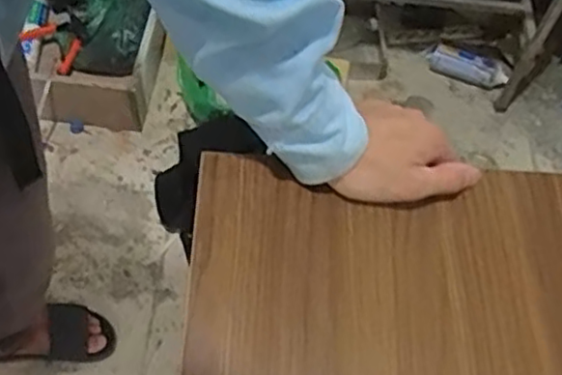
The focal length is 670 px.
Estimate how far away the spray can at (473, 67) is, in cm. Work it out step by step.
Endpoints: (429, 53), (508, 80)
Real size ≈ 21.0 cm
Apparent size = √((508 - 429)² + (80 - 53)²) = 83 px
Depth = focal length · real size / apparent size = 670 · 21.0 / 83 = 169.5 cm
